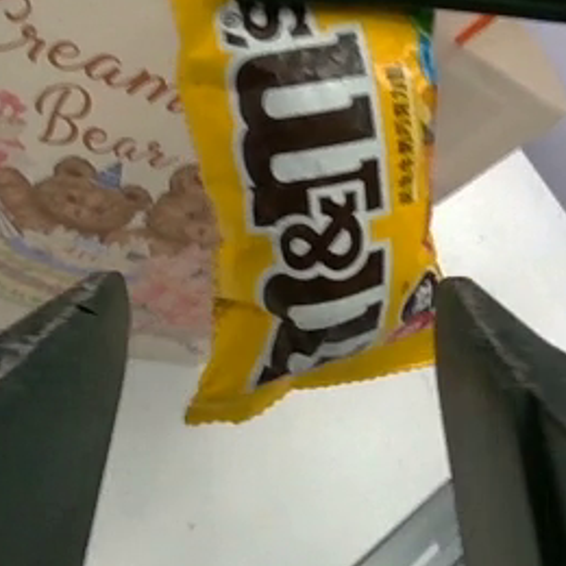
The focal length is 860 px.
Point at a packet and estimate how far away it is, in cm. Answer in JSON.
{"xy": [308, 101], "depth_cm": 14.9}
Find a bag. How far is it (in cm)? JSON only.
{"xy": [16, 157], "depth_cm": 32.2}
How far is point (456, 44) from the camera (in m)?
0.294
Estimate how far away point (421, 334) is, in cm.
16.9
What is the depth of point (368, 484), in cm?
52.1
